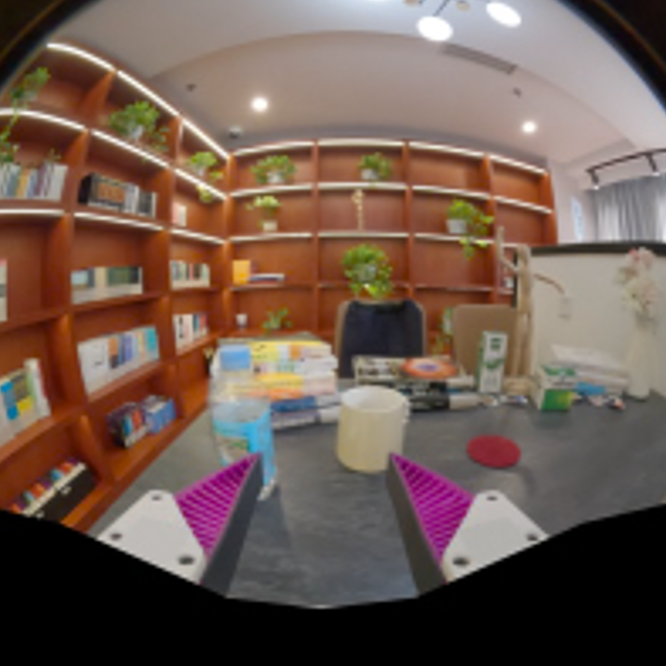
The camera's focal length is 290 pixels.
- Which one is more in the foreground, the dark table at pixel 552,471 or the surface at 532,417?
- The dark table at pixel 552,471.
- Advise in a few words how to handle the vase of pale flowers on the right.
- Grip gently and keep it upright.
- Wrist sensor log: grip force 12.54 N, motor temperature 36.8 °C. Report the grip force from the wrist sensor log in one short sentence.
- The grip force is 12.54 N.
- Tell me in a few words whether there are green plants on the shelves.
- Yes, there are several.
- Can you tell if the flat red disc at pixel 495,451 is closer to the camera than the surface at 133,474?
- Yes.
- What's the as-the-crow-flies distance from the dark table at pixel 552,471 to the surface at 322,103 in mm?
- 2536 mm.
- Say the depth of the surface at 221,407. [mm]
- 252 mm.
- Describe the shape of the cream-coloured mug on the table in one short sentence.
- It is a cylinder with an open top.
